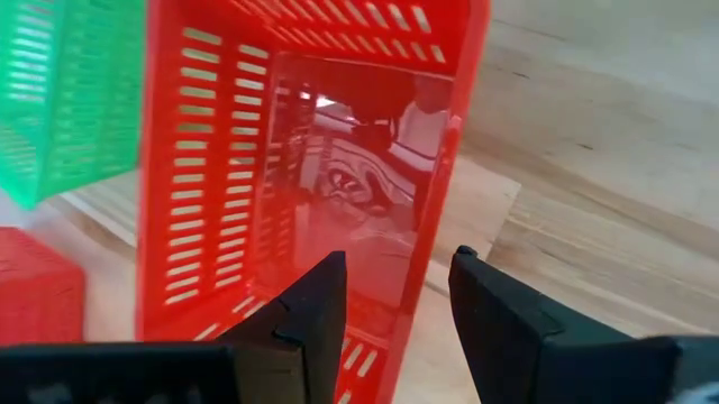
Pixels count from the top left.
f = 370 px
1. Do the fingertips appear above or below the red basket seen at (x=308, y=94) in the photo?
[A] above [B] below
B
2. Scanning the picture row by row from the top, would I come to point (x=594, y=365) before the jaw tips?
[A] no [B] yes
A
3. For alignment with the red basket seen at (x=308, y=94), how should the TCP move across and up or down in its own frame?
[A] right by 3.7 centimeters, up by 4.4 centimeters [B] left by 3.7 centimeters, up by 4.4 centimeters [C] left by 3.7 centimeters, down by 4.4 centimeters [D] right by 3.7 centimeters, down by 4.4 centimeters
B
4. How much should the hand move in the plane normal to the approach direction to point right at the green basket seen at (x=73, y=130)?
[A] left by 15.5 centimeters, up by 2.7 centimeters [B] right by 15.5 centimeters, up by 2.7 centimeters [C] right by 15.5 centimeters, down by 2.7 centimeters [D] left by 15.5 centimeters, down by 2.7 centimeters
A
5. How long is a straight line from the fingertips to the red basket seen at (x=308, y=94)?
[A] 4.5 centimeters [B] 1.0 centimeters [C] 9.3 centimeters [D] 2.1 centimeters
C
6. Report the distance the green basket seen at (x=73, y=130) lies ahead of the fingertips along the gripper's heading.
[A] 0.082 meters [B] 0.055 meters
A
